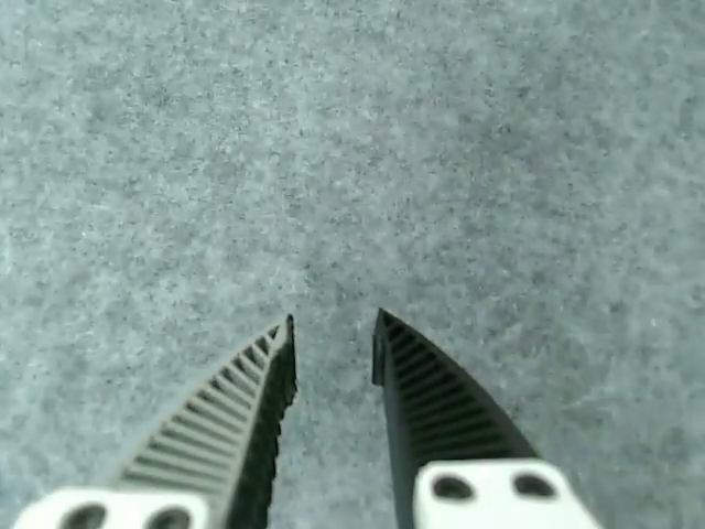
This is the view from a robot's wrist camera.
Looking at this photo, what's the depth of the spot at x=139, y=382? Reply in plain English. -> In this image, the depth of the spot at x=139, y=382 is roughly 14.1 cm.
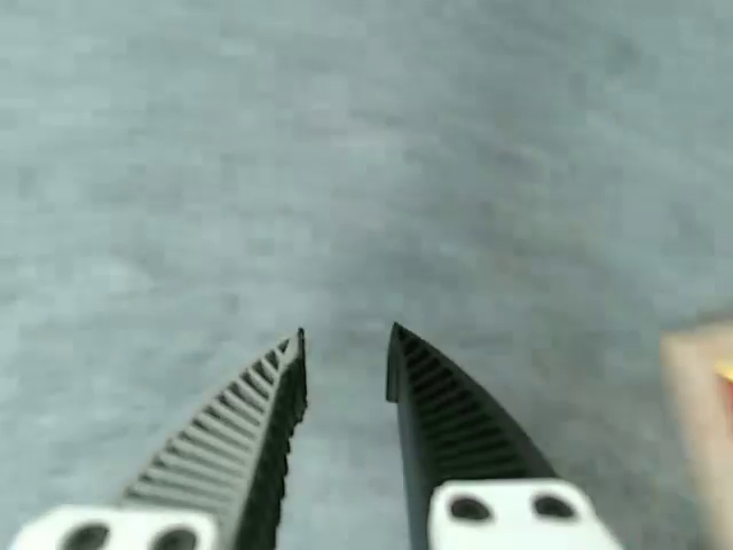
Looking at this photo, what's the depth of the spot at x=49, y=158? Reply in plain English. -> In this image, the depth of the spot at x=49, y=158 is roughly 14.5 cm.
